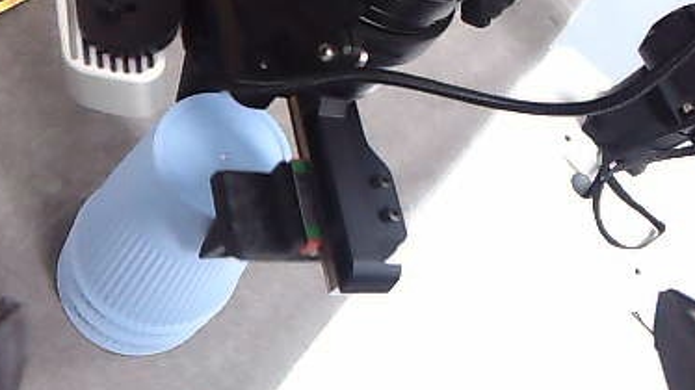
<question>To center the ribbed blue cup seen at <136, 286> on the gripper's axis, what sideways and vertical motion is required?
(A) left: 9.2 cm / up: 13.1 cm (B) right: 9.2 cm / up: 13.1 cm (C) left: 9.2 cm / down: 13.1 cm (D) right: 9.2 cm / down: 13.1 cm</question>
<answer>(C) left: 9.2 cm / down: 13.1 cm</answer>
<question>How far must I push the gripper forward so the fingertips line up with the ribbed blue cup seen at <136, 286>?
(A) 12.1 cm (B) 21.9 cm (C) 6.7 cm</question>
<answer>(B) 21.9 cm</answer>
